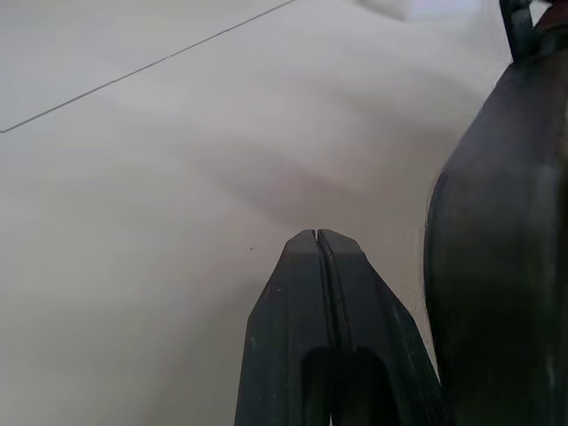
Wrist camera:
Please verify whether the lens is less than 3 centimetres from pixel column 291, row 315. -> No
Range to pixel column 405, row 316? Reply in plain English. -> Roughly 6.5 centimetres from the viewpoint.
How far into the scene is pixel column 347, row 292, counting from the camera? Reply in plain English. -> Its depth is about 6.6 centimetres.
